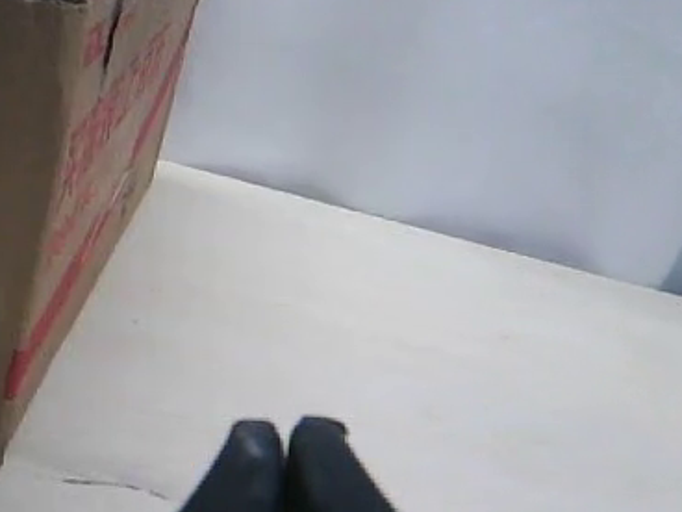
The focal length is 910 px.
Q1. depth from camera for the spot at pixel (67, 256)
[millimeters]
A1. 387mm.

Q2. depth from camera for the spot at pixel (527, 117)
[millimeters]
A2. 673mm.

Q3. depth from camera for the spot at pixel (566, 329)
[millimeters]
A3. 624mm.

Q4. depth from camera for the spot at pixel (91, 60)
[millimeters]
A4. 312mm.

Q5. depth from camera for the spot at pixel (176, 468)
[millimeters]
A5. 404mm.

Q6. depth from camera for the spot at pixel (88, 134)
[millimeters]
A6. 345mm.

